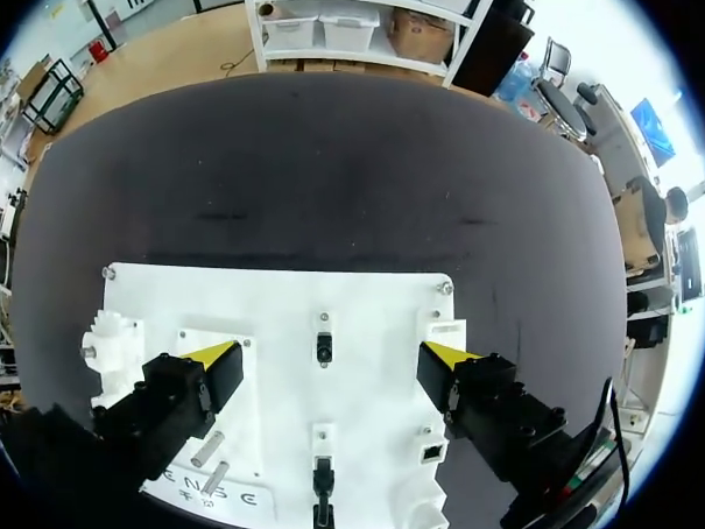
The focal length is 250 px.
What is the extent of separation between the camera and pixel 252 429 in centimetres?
13.1

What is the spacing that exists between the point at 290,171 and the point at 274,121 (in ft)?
0.200

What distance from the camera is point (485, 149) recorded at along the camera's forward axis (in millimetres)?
215

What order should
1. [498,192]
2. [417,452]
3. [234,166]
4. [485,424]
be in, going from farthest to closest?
[498,192] → [234,166] → [417,452] → [485,424]

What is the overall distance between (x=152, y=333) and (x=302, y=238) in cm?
14.2

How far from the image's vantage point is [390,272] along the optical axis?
177 millimetres

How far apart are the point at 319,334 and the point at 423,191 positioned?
5.45 inches

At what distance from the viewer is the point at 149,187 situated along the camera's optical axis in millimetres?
163

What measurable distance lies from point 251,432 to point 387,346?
4.50 inches

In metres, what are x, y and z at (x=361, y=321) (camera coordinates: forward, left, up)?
(0.160, -0.006, -0.037)

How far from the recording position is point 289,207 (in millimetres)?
176

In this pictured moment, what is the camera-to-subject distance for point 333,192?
18.3cm

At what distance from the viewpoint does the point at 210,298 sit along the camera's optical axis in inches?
5.88

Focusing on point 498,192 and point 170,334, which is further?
point 498,192

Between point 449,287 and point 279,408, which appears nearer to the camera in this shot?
point 279,408

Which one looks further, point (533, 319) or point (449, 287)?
point (533, 319)

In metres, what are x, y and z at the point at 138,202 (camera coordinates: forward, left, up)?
(0.159, 0.198, 0.057)

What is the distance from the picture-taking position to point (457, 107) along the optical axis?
223 millimetres

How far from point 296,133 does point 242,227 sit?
0.095 metres

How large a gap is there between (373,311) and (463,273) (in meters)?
0.082

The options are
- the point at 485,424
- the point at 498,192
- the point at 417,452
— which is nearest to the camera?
the point at 485,424

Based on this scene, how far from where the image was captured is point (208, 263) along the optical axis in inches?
6.34

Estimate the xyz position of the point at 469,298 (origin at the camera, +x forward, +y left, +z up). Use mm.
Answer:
(181, -93, -28)
